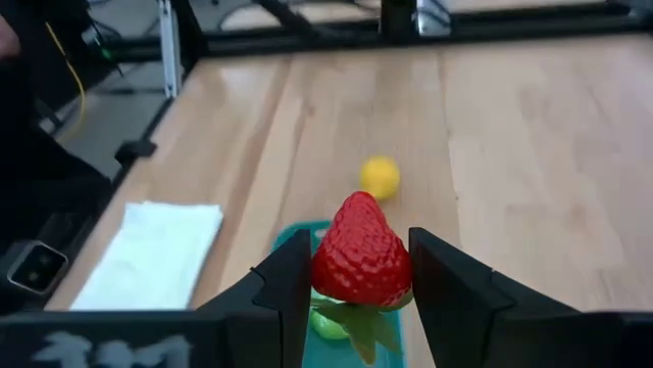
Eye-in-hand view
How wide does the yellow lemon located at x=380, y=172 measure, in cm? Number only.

4.0

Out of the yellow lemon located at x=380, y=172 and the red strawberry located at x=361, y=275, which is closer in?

red strawberry

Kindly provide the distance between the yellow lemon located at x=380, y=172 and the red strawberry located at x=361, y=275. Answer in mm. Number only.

254

